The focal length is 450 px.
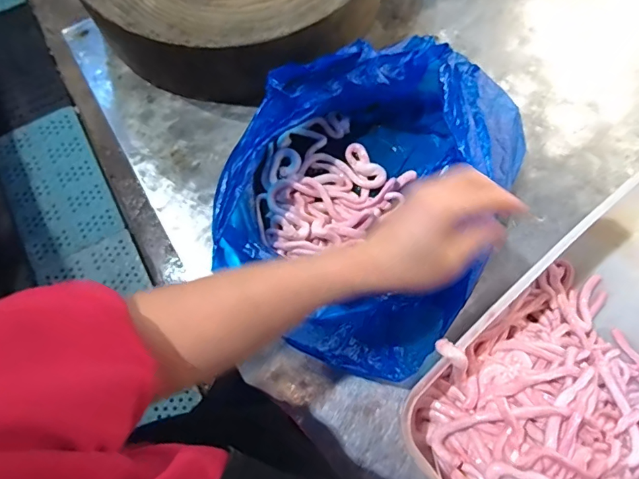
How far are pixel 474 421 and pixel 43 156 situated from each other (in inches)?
58.55

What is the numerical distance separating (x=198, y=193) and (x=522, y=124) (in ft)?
1.35

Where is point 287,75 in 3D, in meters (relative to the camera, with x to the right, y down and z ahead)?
(-0.033, -0.172, 0.471)

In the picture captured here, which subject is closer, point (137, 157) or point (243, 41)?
point (243, 41)

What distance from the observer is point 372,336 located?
0.47 m

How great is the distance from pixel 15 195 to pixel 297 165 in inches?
47.75

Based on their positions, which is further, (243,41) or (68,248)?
(68,248)

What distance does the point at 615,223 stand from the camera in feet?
1.71

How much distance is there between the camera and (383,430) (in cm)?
47.5

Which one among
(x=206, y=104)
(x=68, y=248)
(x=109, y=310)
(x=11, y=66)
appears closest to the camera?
(x=109, y=310)

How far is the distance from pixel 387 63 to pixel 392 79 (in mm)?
18

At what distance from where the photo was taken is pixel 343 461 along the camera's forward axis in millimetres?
459

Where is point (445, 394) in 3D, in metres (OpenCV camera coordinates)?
(0.117, 0.145, 0.420)

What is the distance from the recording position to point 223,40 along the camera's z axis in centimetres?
48.3

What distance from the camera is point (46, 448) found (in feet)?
0.61

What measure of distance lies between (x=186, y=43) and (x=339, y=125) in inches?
7.79

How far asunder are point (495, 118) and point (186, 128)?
0.38 m

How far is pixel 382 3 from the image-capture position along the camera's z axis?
622mm

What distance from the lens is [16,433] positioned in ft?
0.59

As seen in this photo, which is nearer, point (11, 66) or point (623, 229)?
point (623, 229)

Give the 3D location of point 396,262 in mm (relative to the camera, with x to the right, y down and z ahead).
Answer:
(56, 17, 331)

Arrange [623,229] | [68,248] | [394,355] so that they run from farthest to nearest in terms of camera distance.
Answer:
[68,248] → [623,229] → [394,355]

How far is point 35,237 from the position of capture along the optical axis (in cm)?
134.1
